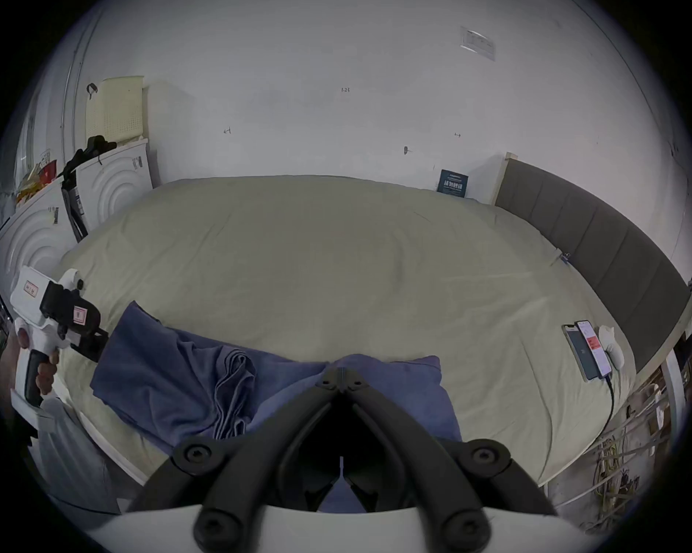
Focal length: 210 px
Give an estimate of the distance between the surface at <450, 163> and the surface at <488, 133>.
31.6 cm
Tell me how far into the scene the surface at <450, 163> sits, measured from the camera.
94.3 cm
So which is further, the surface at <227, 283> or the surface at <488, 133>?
The surface at <488, 133>
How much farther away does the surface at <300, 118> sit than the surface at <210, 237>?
43.7 cm
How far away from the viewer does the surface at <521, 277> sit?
38.9 cm
